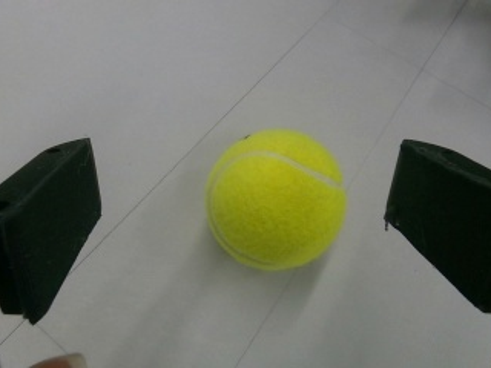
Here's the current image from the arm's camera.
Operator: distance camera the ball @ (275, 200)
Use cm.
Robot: 13.2 cm
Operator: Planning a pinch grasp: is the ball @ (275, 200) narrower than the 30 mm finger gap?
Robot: No
